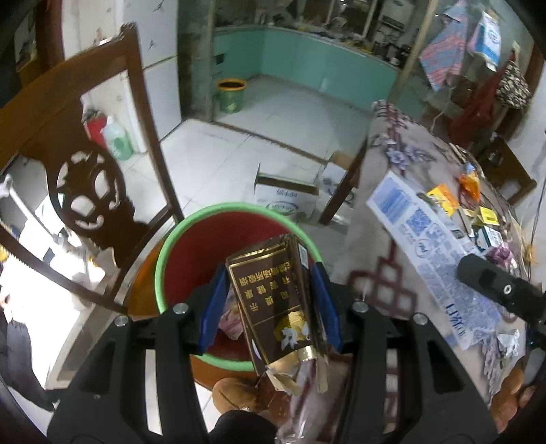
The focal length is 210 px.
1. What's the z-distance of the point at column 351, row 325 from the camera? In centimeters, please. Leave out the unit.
6.8
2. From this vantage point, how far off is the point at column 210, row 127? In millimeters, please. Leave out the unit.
1539
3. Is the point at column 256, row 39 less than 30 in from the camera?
no
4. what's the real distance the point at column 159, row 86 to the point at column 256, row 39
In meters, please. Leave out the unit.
1.446
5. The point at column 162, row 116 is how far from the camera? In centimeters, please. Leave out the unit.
126.9
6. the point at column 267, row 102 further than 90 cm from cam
yes
